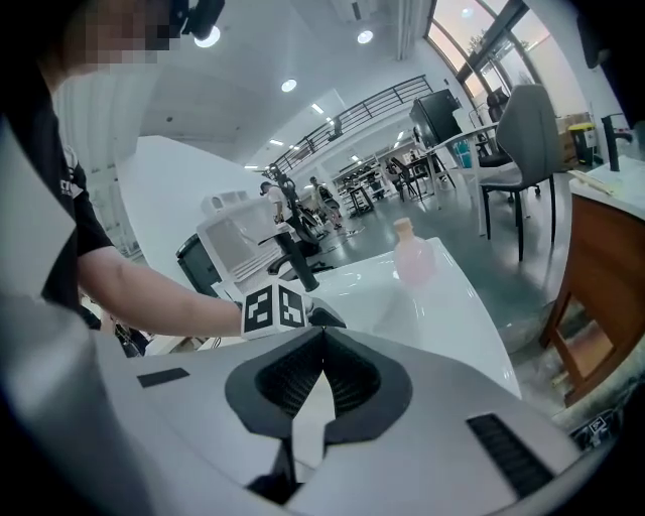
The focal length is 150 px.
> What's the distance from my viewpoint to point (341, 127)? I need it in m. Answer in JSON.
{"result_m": 4.99}
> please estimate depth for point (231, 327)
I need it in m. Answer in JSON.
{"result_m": 0.22}
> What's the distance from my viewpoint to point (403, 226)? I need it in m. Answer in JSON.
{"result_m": 0.24}
